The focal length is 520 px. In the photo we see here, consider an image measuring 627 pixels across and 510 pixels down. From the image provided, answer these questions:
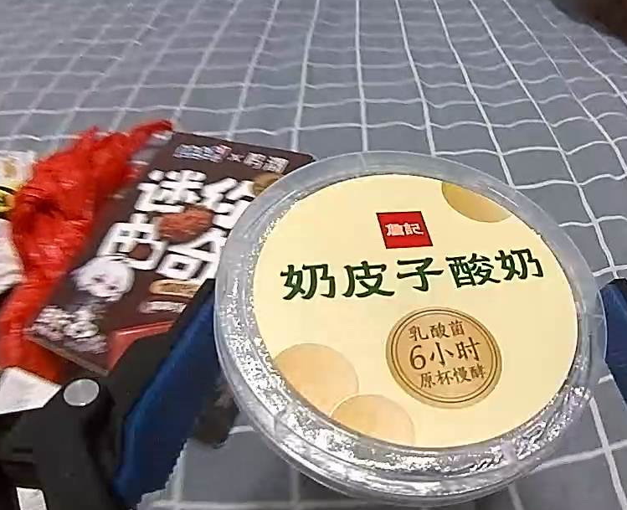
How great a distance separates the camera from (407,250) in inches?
4.56

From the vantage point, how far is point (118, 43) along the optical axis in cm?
49.8

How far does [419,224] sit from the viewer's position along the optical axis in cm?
12.0

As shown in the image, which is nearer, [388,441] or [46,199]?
[388,441]

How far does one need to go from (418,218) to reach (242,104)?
31.1 centimetres

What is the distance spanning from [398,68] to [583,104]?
17.1cm

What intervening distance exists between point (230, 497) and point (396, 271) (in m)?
0.14

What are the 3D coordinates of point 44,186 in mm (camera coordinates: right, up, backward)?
(-145, 29, -249)

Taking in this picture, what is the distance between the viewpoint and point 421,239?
0.385 feet

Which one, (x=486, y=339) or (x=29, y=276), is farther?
(x=29, y=276)

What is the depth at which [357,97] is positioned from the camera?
0.40 meters

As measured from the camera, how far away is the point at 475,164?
334 millimetres

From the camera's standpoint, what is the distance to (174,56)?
0.47 meters

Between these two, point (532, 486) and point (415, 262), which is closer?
point (415, 262)

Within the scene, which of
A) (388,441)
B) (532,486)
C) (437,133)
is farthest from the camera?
(437,133)

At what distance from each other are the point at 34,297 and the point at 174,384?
0.18 m

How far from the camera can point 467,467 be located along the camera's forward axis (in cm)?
8.8

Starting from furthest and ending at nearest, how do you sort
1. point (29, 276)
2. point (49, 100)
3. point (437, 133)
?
point (49, 100) → point (437, 133) → point (29, 276)

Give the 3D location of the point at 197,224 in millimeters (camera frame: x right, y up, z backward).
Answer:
(-55, 13, -241)

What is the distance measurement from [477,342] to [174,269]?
153 millimetres

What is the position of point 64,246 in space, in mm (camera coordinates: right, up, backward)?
(-128, -1, -243)

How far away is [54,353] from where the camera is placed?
204mm

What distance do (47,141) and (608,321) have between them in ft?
1.31
